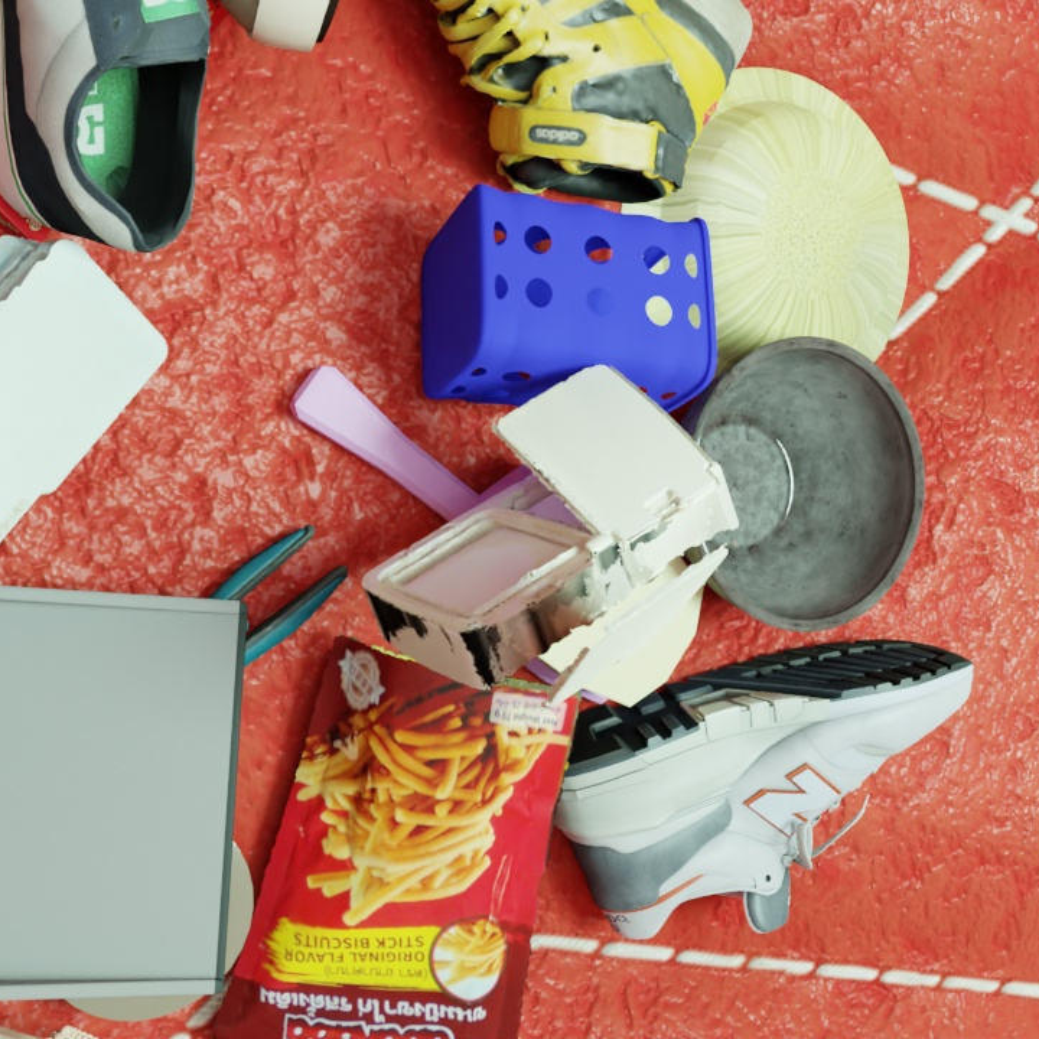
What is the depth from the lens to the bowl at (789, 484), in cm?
67.9
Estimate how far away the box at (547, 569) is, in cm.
52.0
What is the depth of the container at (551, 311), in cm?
61.5
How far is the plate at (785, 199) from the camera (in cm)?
69.8
